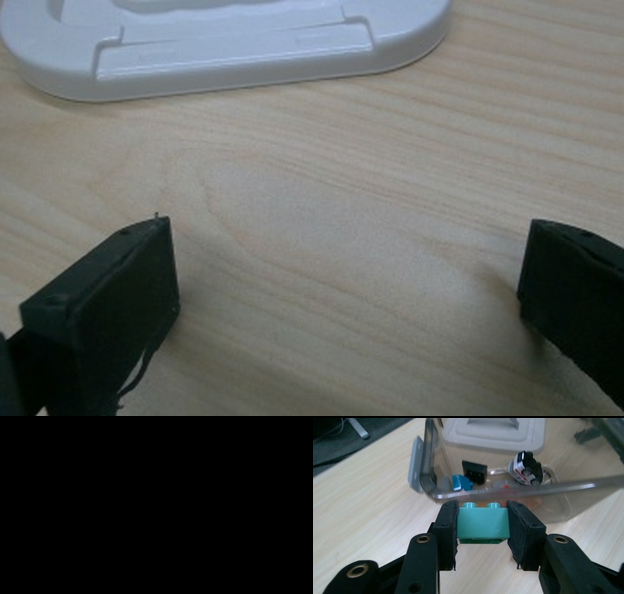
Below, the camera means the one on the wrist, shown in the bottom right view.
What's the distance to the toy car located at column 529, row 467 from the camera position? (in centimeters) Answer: 25.8 cm.
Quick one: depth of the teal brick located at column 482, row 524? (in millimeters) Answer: 94 mm.
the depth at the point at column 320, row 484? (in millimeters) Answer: 347 mm.
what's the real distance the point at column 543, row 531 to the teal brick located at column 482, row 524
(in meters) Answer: 0.034 m.
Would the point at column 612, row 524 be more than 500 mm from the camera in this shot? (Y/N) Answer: N.
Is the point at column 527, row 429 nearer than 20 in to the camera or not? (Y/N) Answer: Y.
